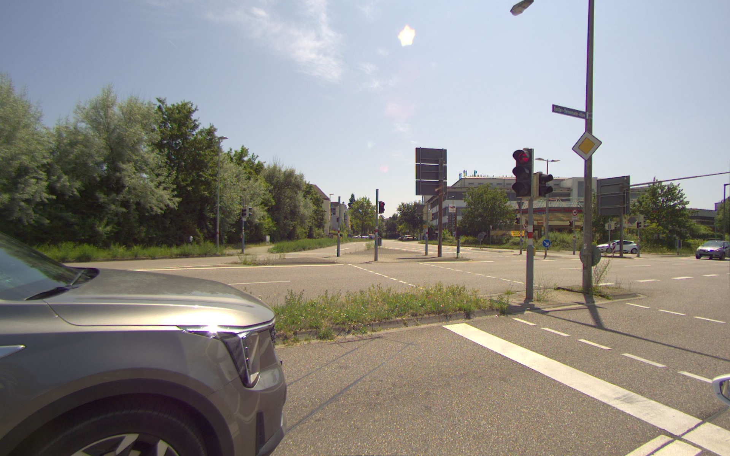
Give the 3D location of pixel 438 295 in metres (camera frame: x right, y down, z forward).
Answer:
(1.31, 1.15, 6.95)

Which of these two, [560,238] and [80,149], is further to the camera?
[560,238]

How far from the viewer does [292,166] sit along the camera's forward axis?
43626mm

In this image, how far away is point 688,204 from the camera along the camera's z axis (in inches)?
1935

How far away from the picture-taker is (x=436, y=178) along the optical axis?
955 inches

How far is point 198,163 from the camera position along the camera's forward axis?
2599cm

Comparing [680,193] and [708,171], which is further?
[680,193]

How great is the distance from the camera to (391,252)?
942 inches

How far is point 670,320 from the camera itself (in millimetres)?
6780

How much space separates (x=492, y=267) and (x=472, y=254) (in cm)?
913

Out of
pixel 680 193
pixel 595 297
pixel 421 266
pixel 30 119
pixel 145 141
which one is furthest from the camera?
pixel 680 193

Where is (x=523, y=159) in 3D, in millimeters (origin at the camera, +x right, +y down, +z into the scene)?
(3751, -1652, 9037)

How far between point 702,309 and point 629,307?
1513mm

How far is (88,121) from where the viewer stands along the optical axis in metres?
21.1

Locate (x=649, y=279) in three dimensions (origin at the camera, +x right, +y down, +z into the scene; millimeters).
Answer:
(9734, 1617, 12947)

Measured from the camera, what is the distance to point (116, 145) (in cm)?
2089

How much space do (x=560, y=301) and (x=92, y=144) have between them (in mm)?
22444

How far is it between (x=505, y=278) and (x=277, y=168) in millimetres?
36452

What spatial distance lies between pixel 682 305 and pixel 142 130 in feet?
94.3

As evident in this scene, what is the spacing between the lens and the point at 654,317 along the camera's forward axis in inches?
280

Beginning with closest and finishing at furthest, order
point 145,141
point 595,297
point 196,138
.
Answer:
1. point 595,297
2. point 145,141
3. point 196,138

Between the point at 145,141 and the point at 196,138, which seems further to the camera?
the point at 196,138

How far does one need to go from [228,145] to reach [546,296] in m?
32.1
